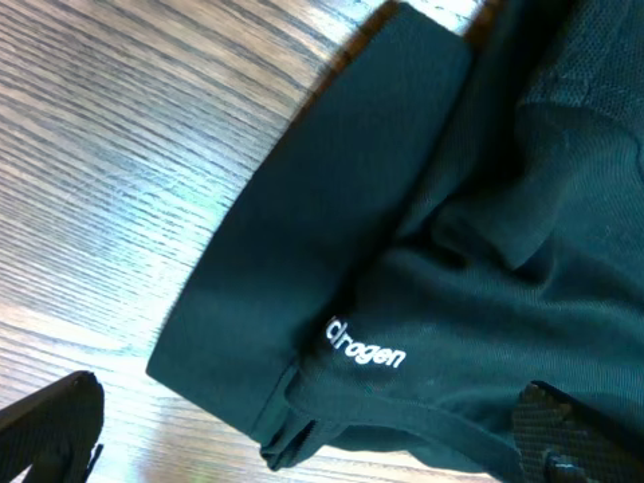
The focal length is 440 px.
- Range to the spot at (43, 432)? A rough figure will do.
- 7 cm
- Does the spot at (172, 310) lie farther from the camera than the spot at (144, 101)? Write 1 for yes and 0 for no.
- 1
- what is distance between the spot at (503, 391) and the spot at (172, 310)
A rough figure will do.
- 14 cm
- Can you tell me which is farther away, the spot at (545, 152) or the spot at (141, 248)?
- the spot at (141, 248)
